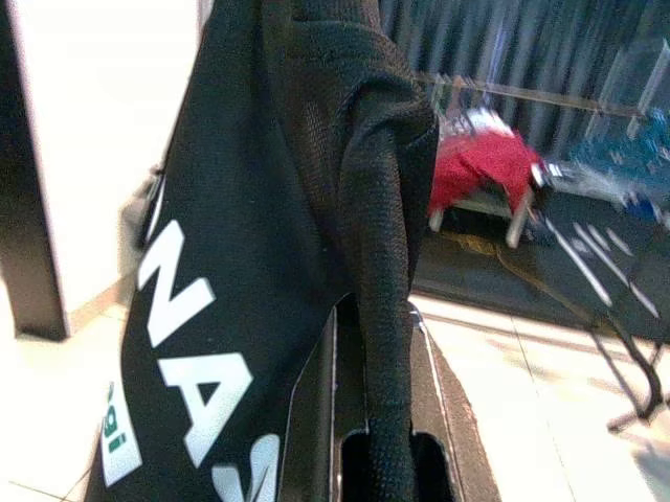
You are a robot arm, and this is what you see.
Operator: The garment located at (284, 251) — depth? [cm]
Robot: The camera is 11.7 cm from the garment located at (284, 251).
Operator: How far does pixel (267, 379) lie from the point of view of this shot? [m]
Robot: It's roughly 0.114 m from the lens.
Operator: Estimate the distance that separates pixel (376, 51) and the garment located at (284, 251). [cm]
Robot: 5.6 cm or so.
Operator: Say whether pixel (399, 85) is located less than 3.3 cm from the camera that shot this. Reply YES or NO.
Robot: NO
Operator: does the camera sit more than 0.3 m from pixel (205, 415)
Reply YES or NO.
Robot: NO
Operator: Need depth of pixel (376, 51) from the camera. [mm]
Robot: About 84 mm from the camera.
